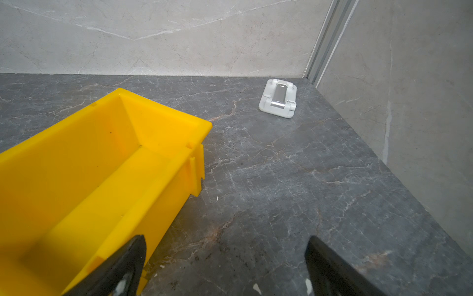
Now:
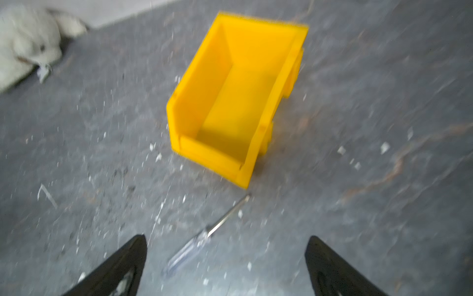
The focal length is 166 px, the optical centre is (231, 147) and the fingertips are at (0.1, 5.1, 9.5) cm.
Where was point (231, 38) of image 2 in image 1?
[133, 115]
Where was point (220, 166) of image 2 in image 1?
out of view
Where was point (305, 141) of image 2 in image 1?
[210, 268]
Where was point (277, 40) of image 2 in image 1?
[182, 127]
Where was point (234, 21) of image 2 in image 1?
[133, 95]
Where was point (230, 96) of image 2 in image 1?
[122, 184]
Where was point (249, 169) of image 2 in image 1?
out of view
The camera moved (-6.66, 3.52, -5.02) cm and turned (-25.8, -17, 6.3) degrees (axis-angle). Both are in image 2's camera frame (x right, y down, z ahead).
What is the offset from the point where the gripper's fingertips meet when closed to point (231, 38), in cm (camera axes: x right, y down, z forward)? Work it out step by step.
Same point in image 1: (133, 115)
Lens distortion: small
With the camera's turn undone = (133, 115) rotated by (25.8, 17, -6.3) degrees = (173, 44)
Shift in x = 173 - 231 = -58 px
Pixels from centre = 173 - 231 = -58 px
Depth = (focal length * move right - pixels from centre * move ahead) / shift = (166 * (-6.66) - (-58) * (-5.02)) / (-58) = (-1105.56 - 291.16) / (-58) = -1396.72 / (-58) = 24.1 cm
Right of the camera ~ -0.1 cm
Down from the camera ~ -14.8 cm
From the fingertips = (right, down, depth) - fingertips = (-0.1, -14.8, 24.1) - (0.1, 5.1, 9.5) = (-0.2, -19.9, 14.6) cm
Between the fingers? no
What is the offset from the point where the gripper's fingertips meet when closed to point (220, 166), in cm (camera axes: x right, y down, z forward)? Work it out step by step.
Same point in image 1: out of view, so can't triangulate
Estimated depth ~ 21.2 cm
Right of the camera ~ -1.4 cm
Down from the camera ~ 2.2 cm
From the fingertips = (right, down, depth) - fingertips = (-1.4, 2.2, 21.2) - (0.1, 5.1, 9.5) = (-1.5, -2.9, 11.7) cm
Between the fingers? no
